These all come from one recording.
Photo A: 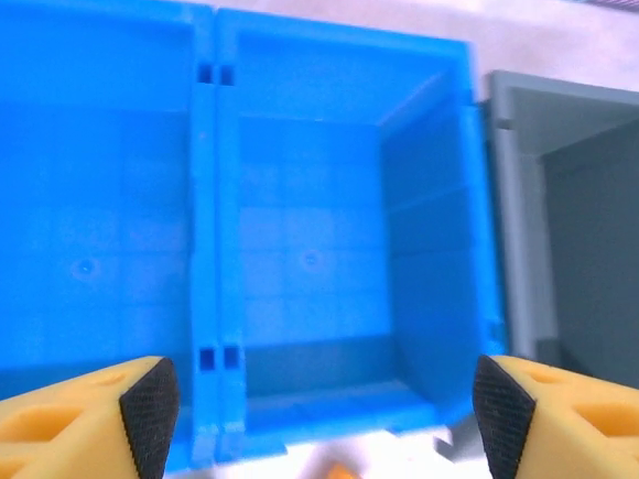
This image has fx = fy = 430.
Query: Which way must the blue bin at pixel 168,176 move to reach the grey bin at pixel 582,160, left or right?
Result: right
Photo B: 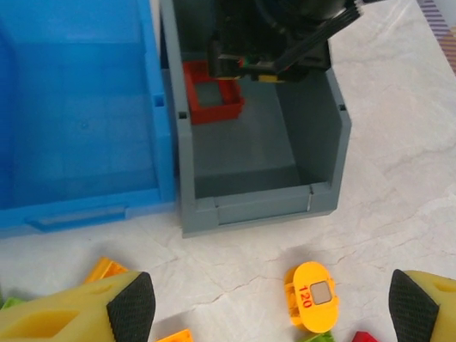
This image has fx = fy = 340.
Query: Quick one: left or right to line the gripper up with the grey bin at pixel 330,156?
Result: right
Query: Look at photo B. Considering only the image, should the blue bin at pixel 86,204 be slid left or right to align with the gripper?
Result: right
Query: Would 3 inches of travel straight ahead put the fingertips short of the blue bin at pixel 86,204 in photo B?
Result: Yes.
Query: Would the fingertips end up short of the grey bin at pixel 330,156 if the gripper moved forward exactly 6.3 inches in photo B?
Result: Yes.
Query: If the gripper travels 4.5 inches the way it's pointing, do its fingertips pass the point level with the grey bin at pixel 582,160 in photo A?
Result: No.
